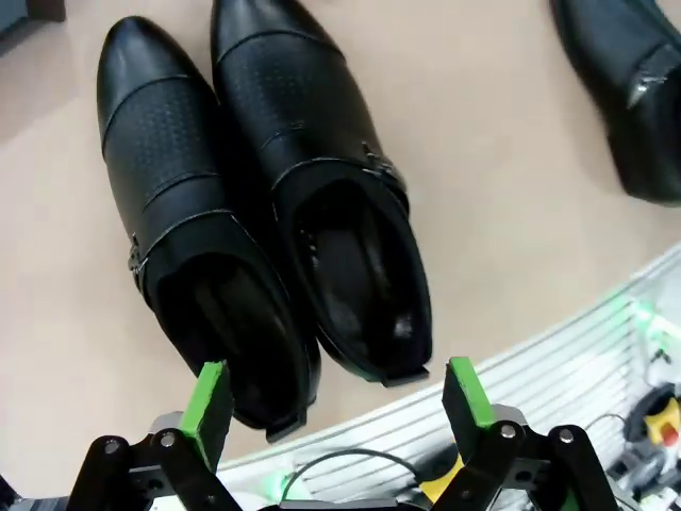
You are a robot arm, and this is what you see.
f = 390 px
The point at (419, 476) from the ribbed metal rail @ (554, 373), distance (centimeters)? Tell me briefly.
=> Approximately 25.2 cm.
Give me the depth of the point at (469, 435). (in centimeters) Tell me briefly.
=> It's about 10.7 cm away.
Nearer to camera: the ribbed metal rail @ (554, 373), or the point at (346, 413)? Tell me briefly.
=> Closer: the point at (346, 413)
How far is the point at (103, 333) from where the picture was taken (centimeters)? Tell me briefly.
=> Roughly 25.2 cm.
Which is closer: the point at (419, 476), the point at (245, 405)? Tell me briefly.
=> The point at (245, 405) is the nearer one.
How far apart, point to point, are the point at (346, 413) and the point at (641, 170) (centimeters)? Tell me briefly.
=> Somewhere around 33.7 cm.
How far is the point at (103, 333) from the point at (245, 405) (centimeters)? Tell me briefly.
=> Around 15.1 cm, point to point.
